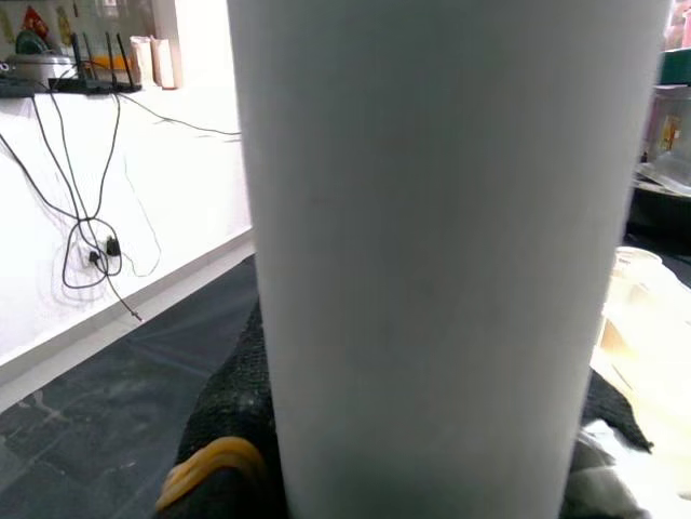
Would the spot at pixel (240, 381) be more than 20 centimetres from the camera in this shot? Return JSON.
Answer: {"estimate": false}
how far apart the spot at pixel (80, 412) and the spot at pixel (492, 193)
Give it in centimetres. Return JSON.
Answer: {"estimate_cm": 38.7}
Which lies at the greater depth: the spot at pixel (492, 193) or the spot at pixel (80, 412)? Return JSON.
Answer: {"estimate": "spot at pixel (80, 412)"}
Distance between the spot at pixel (405, 306) and the spot at pixel (240, 381) please
Give it in centimetres. Return JSON.
Answer: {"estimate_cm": 3.3}
What's the depth to the spot at pixel (163, 330) (centimetres)? Return JSON.
Answer: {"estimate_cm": 44.0}
